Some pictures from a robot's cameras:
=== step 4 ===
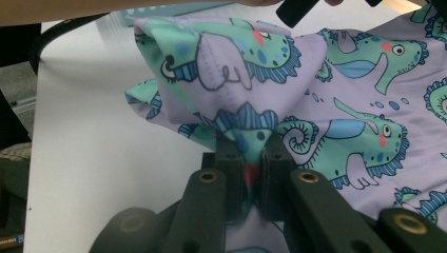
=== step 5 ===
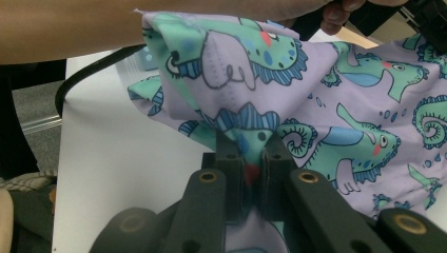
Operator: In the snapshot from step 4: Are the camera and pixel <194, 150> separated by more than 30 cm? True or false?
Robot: false
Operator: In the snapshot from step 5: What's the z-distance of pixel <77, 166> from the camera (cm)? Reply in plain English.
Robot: 23.7 cm or so.
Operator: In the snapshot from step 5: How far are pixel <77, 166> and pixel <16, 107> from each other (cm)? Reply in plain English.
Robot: Somewhere around 151.2 cm.
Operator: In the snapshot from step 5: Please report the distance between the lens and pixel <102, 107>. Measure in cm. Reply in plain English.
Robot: It's about 29.9 cm away.
